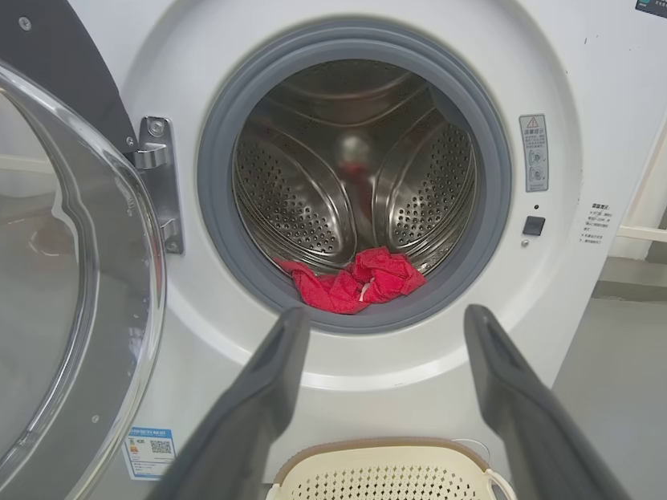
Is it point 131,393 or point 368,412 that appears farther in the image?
point 368,412

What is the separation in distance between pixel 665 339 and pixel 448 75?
123.2 centimetres

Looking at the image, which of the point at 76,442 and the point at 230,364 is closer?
the point at 76,442

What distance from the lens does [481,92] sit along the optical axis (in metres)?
0.378

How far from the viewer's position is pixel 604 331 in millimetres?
1083

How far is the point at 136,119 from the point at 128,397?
25.7 cm

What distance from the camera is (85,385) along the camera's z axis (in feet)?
1.010

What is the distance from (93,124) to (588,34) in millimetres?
420

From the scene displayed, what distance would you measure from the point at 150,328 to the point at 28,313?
8.5cm

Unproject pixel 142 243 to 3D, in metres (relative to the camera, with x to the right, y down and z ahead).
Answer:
(-0.126, -0.003, 0.278)

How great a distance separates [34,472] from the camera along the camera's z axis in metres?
0.281

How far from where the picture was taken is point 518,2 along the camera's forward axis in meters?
0.331

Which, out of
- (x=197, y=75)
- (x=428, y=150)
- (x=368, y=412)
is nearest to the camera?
(x=197, y=75)

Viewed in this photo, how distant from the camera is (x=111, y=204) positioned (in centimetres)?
27.4

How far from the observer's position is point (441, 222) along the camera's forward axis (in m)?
0.761

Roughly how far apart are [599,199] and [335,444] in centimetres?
44.7

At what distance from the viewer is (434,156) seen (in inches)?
28.34

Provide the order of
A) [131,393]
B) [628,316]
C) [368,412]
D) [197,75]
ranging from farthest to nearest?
[628,316] > [368,412] > [197,75] > [131,393]

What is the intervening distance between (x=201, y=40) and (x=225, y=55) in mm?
22

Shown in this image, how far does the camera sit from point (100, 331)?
310mm

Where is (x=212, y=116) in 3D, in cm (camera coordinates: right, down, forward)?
(-11.3, -12.5, 39.7)

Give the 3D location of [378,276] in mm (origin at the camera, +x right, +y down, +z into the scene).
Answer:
(61, 37, 518)

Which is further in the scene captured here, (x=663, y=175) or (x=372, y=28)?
(x=663, y=175)
